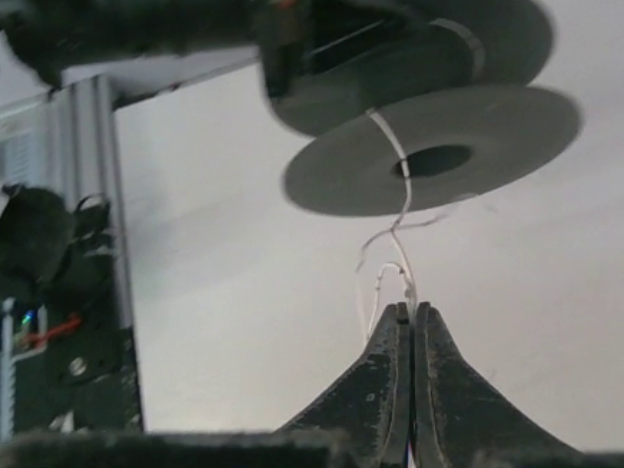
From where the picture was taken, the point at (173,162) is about 74.4 centimetres away.
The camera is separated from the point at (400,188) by 41.6 centimetres.
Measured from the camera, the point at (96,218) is 71.5 centimetres away.
